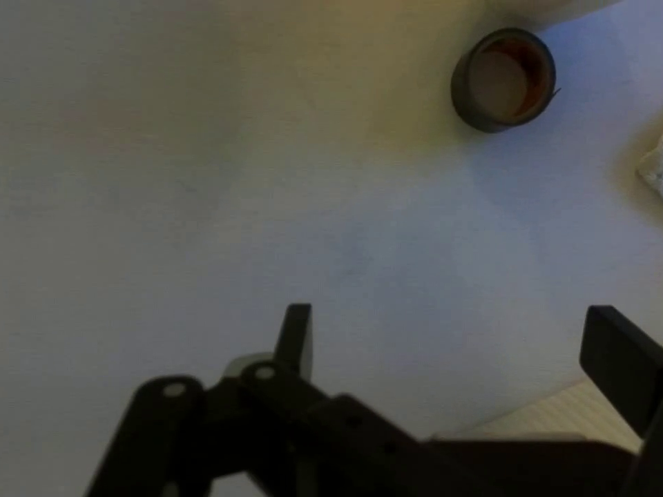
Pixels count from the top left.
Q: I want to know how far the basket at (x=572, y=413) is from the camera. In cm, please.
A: It's about 27.8 cm away.
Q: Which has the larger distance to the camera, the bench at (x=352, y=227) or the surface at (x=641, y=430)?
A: The bench at (x=352, y=227) is farther.
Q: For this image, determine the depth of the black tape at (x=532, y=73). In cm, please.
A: Roughly 26.3 cm.
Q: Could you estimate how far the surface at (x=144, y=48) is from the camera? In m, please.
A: It's roughly 0.269 m from the lens.
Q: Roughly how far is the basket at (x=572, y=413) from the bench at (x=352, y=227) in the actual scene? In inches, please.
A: It comes to 6.4 in.
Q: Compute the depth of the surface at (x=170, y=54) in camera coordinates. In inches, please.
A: Approximately 10.6 in.
